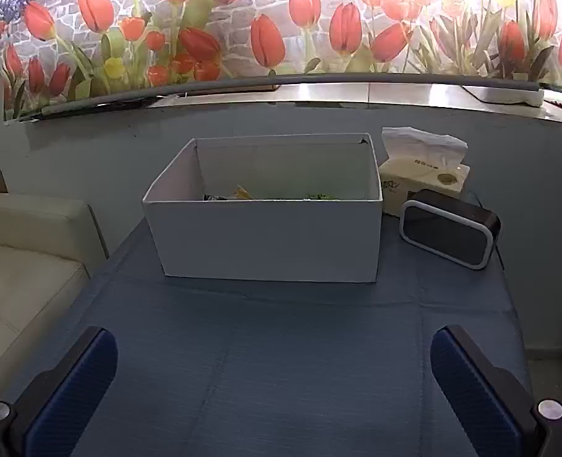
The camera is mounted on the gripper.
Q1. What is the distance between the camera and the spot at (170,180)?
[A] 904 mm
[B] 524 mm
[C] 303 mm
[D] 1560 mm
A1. [B] 524 mm

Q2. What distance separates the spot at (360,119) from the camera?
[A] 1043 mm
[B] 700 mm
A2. [B] 700 mm

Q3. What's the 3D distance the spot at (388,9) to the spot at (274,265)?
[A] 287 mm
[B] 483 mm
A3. [B] 483 mm

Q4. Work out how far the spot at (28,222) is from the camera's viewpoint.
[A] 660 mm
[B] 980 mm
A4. [B] 980 mm

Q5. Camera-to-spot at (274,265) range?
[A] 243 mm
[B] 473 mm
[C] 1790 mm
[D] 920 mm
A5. [B] 473 mm

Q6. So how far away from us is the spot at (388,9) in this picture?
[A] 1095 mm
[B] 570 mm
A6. [B] 570 mm

